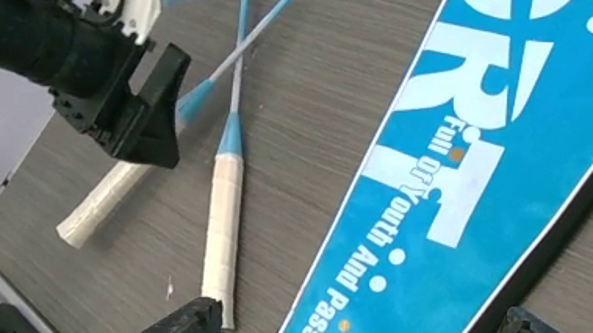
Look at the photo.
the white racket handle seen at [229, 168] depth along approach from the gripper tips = 309 mm.
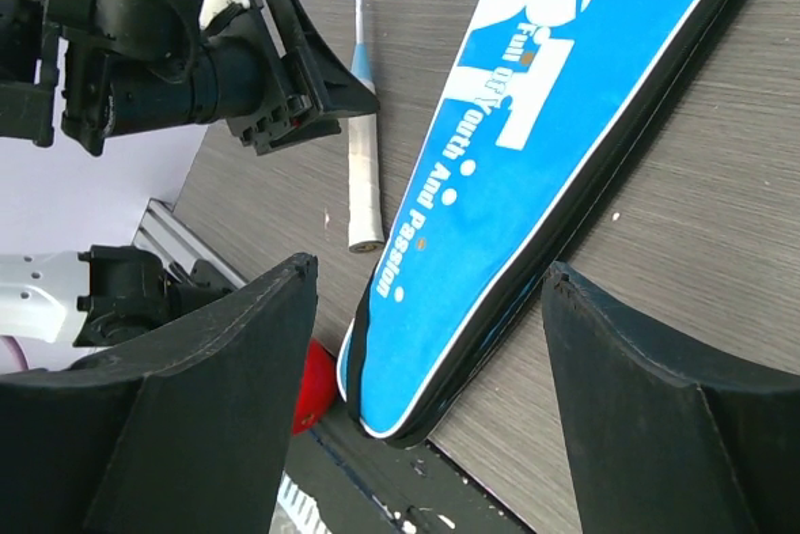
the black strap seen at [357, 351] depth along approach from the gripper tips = 89 mm.
